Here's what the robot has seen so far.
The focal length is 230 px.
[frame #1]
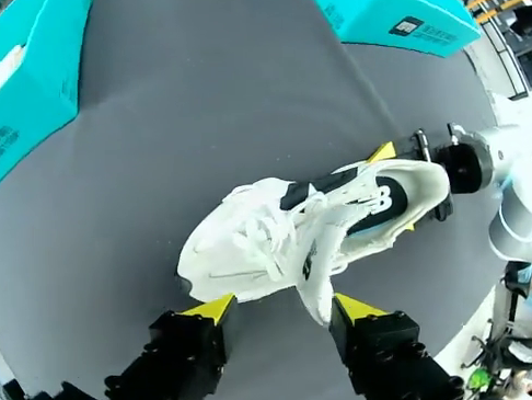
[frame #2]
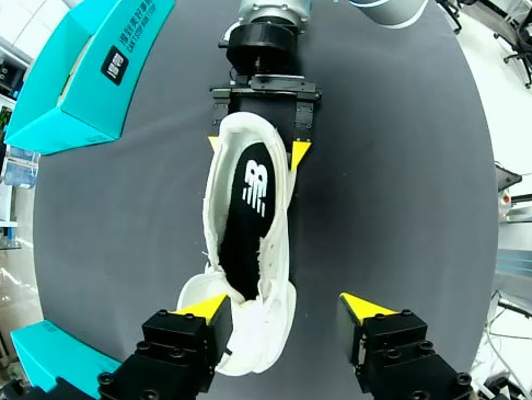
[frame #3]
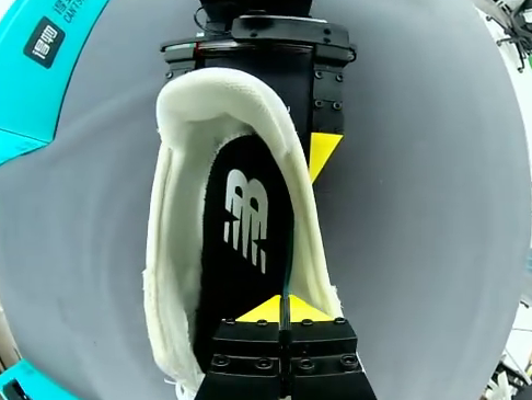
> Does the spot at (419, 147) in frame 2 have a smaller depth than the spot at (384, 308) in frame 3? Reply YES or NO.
NO.
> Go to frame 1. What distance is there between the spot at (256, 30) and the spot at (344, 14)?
Roughly 0.135 m.
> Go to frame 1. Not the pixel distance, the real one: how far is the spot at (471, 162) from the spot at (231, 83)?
Roughly 0.314 m.
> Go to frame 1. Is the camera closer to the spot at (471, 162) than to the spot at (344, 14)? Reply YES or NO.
YES.
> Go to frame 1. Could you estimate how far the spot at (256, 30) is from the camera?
Roughly 0.268 m.
